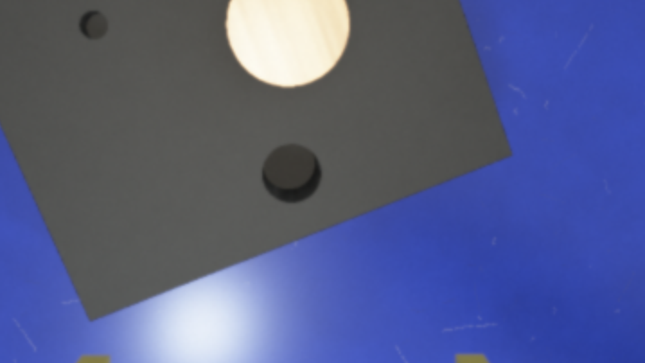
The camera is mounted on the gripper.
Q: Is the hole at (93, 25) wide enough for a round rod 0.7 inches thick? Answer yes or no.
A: no
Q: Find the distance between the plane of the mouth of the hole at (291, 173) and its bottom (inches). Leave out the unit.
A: 1.2
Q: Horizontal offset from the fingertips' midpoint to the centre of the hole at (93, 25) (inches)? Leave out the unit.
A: 3.8
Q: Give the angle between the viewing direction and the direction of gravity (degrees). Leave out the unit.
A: 9
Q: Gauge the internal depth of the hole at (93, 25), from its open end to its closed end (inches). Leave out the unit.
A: 0.4
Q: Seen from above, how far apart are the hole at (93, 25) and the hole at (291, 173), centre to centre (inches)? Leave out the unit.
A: 3.2
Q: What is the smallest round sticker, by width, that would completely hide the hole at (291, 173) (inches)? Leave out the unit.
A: 0.8
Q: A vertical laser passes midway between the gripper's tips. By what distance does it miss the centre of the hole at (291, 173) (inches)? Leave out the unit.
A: 1.2
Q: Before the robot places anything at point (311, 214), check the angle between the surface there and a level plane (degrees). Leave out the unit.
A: 0
